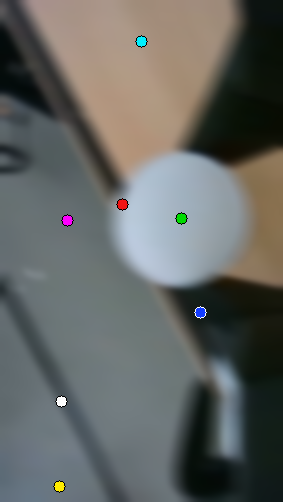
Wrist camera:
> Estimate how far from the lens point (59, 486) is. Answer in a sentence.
The z-distance from the camera to point (59, 486) is 1.520 metres.
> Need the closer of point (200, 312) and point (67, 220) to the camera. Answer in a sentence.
In this photo, of point (200, 312) and point (67, 220), the one closer to the camera is point (200, 312).
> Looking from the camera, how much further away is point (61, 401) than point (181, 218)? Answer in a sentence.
Along the viewing axis, point (61, 401) lies beyond point (181, 218) by 1.346 metres.
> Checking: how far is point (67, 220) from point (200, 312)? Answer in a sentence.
In the real scene, point (67, 220) and point (200, 312) are separated by 1.234 metres, point to point.
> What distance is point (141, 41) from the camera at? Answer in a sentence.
In camera coordinates, point (141, 41) has a depth of 0.153 metres.
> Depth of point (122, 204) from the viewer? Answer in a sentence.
The z-distance from the camera to point (122, 204) is 0.087 metres.
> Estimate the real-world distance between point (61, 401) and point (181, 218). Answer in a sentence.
The 3D distance between point (61, 401) and point (181, 218) comes to 1.675 metres.
